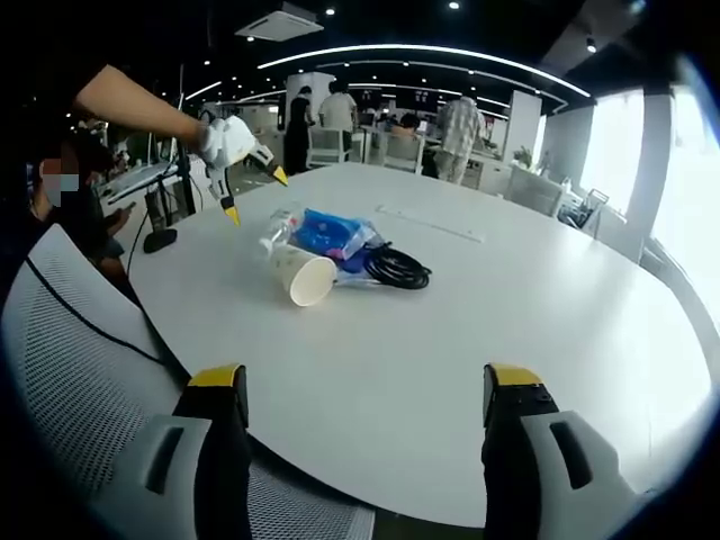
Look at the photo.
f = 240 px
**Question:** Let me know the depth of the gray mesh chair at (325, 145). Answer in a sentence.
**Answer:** It's roughly 2742 mm from the lens.

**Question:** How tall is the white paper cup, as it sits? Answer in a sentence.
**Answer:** It's 63 mm tall.

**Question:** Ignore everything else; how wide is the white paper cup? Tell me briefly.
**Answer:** About 91 mm across.

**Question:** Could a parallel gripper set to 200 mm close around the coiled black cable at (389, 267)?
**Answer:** Yes.

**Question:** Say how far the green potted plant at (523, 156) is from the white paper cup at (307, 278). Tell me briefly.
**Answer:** Approximately 3619 mm.

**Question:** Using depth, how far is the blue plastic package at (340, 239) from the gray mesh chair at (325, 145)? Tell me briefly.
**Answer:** roughly 2800 mm

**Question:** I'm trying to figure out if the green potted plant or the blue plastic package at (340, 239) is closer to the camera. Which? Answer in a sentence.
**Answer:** The blue plastic package is closer.

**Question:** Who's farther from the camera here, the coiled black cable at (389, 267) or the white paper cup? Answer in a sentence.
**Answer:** I'd go with the coiled black cable.

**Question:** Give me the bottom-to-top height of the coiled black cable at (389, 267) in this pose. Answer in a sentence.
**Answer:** I'd say 24 mm.

